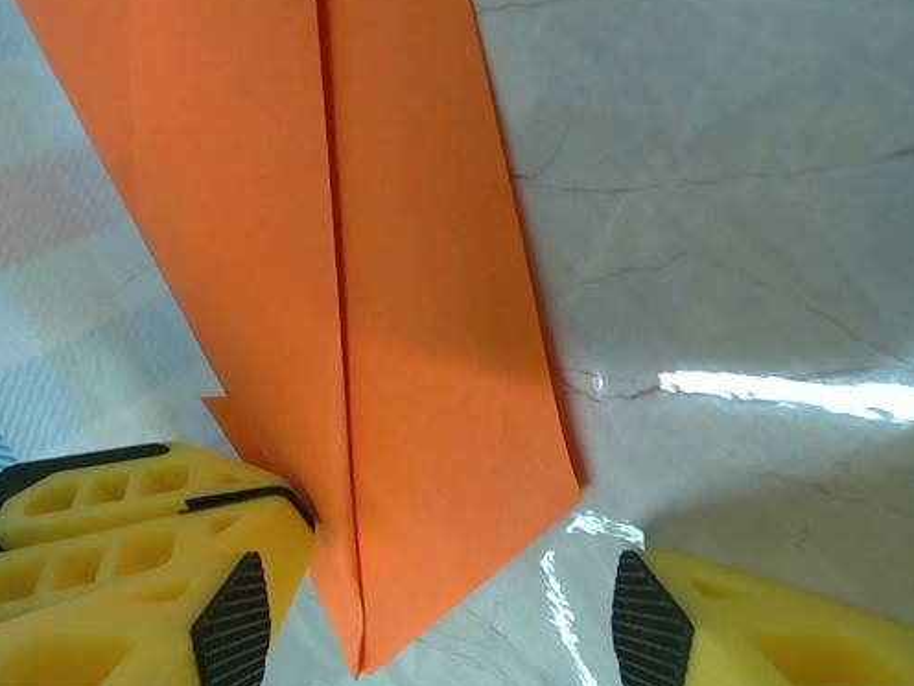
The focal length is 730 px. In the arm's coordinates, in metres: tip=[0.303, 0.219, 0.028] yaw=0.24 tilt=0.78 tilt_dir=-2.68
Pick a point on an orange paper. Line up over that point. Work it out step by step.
Orange paper: at (258, 34)
Where the gripper would land: (525, 507)
Offset right in the image ≈ -0.047 m
Offset up in the image ≈ 0.058 m
Image right, in the arm's axes = (cos(yaw), sin(yaw)) = (cos(0.24), sin(0.24)) = (0.971, 0.238)
Image up, in the arm's axes = (-sin(yaw), cos(yaw)) = (-0.238, 0.971)
Move = offset right * image right + offset up * image up = -0.047 * (0.971, 0.238) + 0.058 * (-0.238, 0.971) = (-0.059, 0.045) m
Target = tip + move = (0.303, 0.219) + (-0.059, 0.045) = (0.244, 0.264) m
Distance to move = sqrt((-0.059)^2 + 0.045^2) = 0.074 m
Lined up before the move (within 0.02 m)? 0.074 >= 0.02, so no
